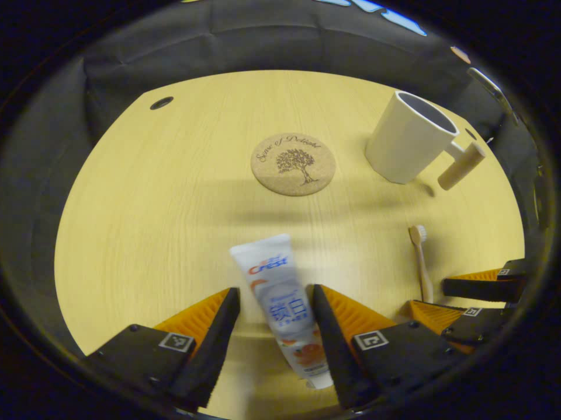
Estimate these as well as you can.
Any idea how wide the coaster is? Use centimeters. around 9.5 cm
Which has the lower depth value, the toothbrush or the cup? the cup
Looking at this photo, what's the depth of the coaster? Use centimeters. around 19.7 cm
